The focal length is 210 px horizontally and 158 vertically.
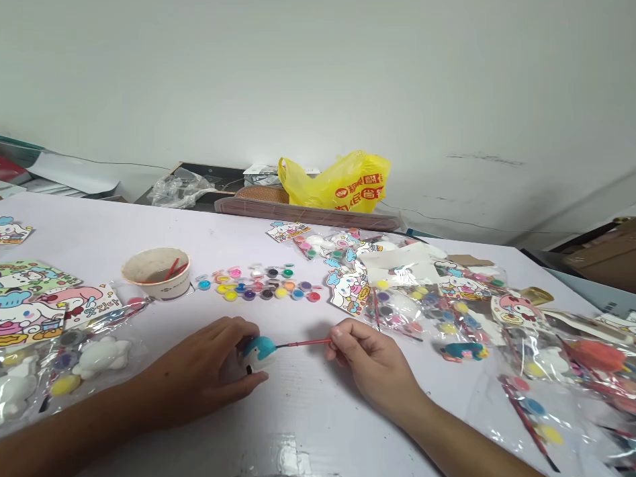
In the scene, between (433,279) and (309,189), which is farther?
(309,189)

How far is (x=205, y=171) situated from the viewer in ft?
2.645

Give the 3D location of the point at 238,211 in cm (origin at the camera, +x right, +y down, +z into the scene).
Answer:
(-17.9, -8.1, 44.7)

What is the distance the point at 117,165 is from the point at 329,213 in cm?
109.9

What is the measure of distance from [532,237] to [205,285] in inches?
77.50

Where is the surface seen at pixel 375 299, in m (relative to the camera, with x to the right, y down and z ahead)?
(0.082, 0.122, 0.344)

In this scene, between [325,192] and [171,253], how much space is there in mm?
442

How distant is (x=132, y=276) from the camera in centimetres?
21.9

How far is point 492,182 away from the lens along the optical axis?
45.54 inches

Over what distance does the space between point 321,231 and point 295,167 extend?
0.902 ft

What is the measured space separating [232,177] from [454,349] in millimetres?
914

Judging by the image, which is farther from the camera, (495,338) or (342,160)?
(342,160)

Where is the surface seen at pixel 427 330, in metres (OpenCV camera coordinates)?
(0.155, 0.178, 0.353)

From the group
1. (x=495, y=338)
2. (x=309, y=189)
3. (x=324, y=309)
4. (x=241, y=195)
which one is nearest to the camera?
(x=324, y=309)

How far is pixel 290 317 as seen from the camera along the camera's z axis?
29.7cm

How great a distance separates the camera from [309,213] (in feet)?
1.535

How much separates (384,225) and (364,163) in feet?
0.760

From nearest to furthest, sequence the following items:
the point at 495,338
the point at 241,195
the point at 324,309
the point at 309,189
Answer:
the point at 324,309
the point at 495,338
the point at 309,189
the point at 241,195

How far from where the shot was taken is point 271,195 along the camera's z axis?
679mm

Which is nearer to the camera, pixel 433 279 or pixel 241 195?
pixel 433 279

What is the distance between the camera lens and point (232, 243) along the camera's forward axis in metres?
0.388

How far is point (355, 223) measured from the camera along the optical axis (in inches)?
20.26

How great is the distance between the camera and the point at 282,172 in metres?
0.630
